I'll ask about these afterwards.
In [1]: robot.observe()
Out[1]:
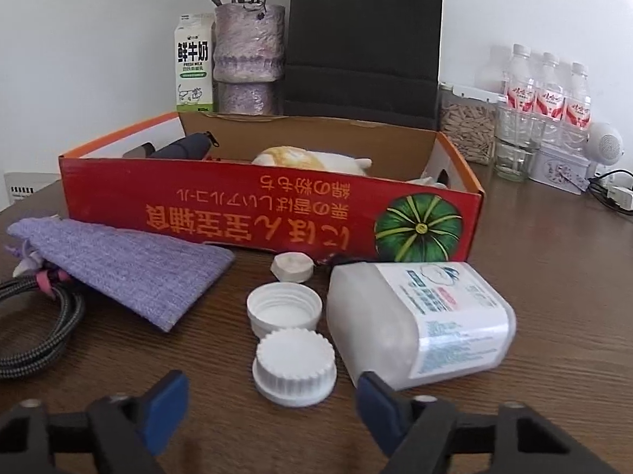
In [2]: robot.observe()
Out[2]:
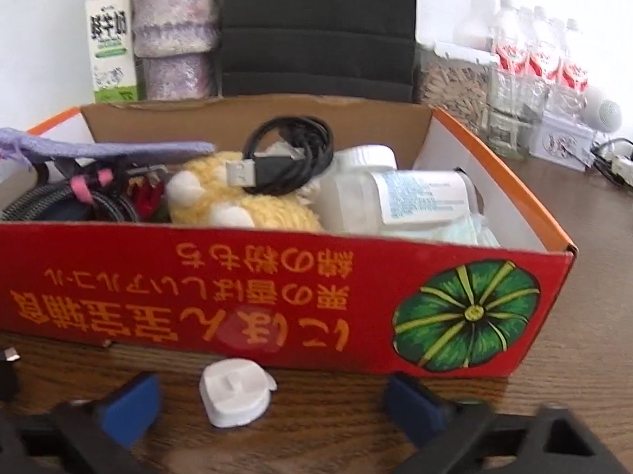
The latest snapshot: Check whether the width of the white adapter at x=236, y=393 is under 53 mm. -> yes
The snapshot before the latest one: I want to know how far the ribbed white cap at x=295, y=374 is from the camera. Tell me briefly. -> 177 mm or so.
